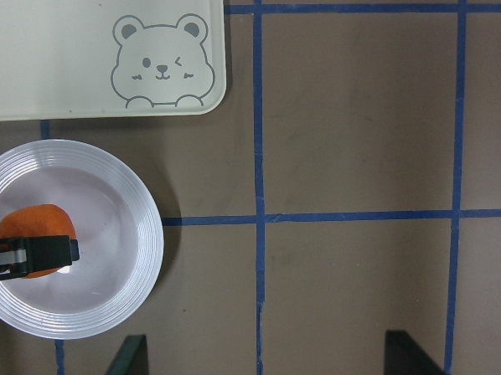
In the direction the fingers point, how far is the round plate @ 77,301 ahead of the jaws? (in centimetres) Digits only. 27.9
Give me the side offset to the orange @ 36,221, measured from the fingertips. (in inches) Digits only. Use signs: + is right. -8.3
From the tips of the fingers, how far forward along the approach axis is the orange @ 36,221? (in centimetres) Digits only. 22.8
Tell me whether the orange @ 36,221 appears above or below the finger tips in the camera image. above
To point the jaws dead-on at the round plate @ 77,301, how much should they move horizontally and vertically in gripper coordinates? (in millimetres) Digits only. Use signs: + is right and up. (-193, -84)
